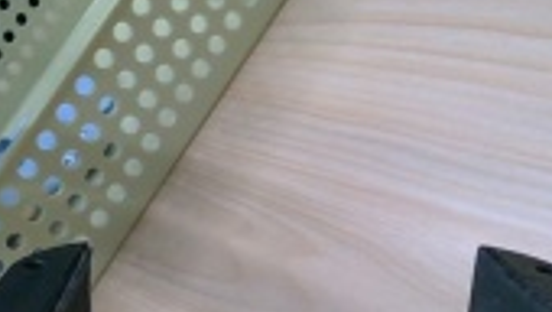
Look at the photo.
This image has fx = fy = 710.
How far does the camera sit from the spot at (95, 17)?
Somewhere near 19.6 in.
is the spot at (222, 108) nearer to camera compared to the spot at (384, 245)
No
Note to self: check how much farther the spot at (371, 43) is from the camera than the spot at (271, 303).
Just about 2.1 in.
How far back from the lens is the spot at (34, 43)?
The camera is 19.4 in from the spot at (34, 43).
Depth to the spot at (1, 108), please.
Looks like 19.2 in.
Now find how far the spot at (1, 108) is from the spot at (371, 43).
Straight line: 11.1 in.
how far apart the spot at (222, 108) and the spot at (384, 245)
Approximately 5.3 in.
